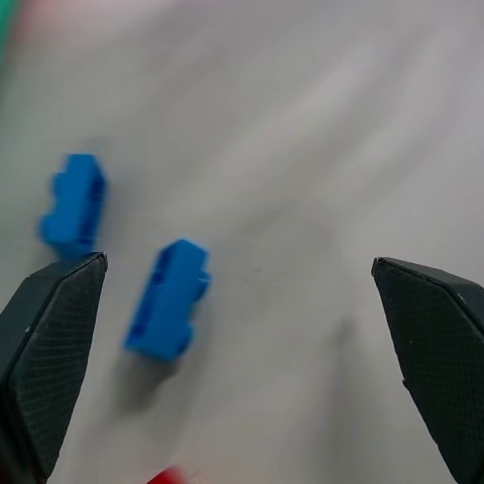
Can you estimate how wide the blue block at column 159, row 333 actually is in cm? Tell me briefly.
The blue block at column 159, row 333 is roughly 1.4 centimetres across.
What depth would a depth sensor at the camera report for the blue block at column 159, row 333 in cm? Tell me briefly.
The distance from the camera to the blue block at column 159, row 333 is 10.6 centimetres.
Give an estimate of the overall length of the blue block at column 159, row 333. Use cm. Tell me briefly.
Lengthwise, the blue block at column 159, row 333 comes in at around 3.4 centimetres.
